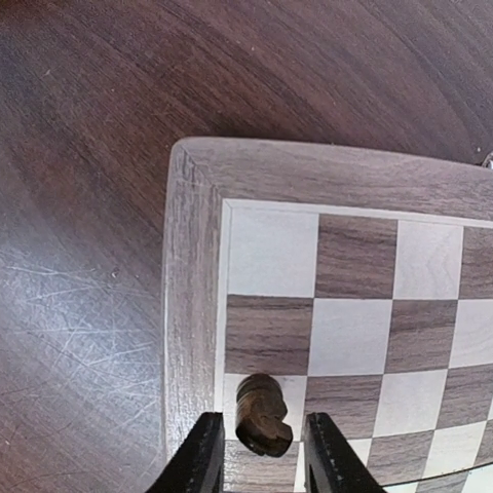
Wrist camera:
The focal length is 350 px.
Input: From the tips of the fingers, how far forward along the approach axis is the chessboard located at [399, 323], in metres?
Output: Depth-wise, along the approach, the chessboard located at [399, 323] lies in front of the fingers by 0.038 metres.
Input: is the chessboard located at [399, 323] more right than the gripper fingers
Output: yes
